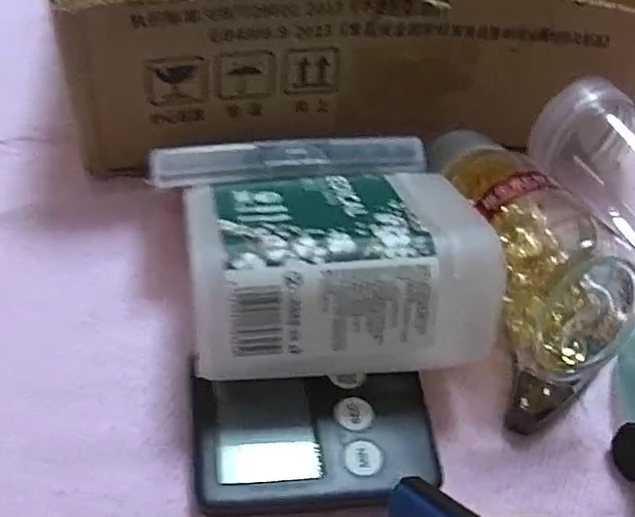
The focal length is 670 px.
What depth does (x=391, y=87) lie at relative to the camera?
25.0 cm

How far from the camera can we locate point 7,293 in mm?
208

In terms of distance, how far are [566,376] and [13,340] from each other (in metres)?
0.170

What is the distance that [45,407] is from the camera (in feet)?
0.596

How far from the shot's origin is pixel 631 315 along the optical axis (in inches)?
7.55

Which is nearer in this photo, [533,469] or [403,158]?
[533,469]

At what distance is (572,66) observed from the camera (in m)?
0.259

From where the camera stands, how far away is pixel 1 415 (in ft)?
0.582

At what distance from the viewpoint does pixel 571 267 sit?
0.192 meters

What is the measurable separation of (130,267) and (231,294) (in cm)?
7.5

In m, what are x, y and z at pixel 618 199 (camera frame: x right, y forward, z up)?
(0.123, 0.252, 0.026)

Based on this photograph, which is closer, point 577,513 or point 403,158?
point 577,513

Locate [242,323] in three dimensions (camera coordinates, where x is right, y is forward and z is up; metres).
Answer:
(-0.018, 0.164, -0.016)

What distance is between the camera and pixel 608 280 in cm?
19.3

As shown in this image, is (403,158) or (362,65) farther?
(362,65)

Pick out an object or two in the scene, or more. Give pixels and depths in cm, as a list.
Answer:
- black scale (311, 449): 17.8 cm
- cardboard box (360, 72): 24.1 cm
- white bottle (338, 278): 16.5 cm

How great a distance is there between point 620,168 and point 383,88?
0.326 feet

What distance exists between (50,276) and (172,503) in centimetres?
9.3
